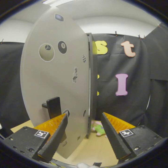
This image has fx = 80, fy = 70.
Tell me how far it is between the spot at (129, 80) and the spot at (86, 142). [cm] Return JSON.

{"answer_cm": 92}

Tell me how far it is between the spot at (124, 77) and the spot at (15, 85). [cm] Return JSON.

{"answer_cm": 164}

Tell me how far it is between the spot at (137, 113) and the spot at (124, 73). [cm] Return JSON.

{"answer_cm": 71}

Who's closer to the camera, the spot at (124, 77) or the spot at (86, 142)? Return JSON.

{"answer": "spot at (86, 142)"}

